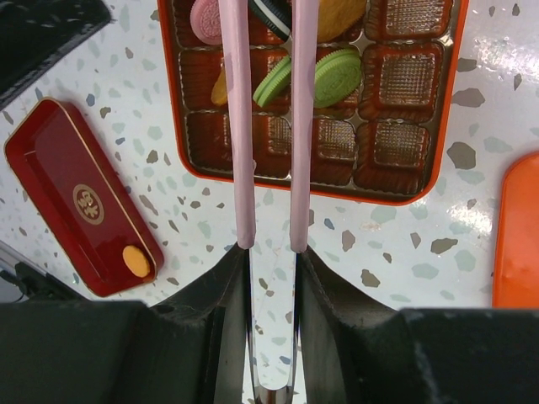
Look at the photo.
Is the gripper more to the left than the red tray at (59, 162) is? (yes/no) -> no
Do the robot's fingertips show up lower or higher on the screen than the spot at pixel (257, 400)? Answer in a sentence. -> In the image, the robot's fingertips appear higher than the spot at pixel (257, 400).
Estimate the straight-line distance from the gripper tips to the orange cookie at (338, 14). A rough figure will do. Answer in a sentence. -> The fingertips are 5 inches from the orange cookie at (338, 14).
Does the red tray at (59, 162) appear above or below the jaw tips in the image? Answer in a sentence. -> In the image, the red tray at (59, 162) is above the jaw tips.
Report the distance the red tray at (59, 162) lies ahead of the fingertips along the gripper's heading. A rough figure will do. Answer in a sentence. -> The red tray at (59, 162) is 9 inches ahead.
